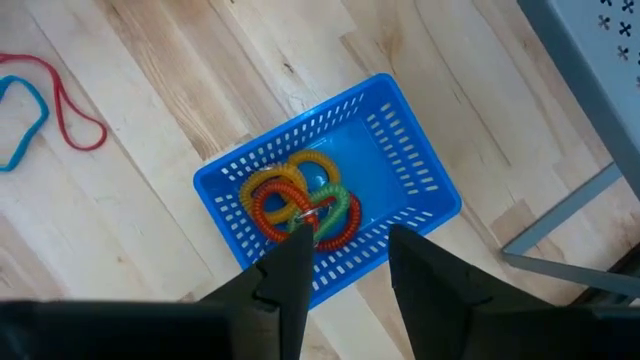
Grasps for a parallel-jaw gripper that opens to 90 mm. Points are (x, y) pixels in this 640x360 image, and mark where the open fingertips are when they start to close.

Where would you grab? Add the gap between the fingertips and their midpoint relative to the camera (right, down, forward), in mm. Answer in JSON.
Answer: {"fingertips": [[291, 108], [330, 139]], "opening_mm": 37, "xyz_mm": [-7, -44, 247]}

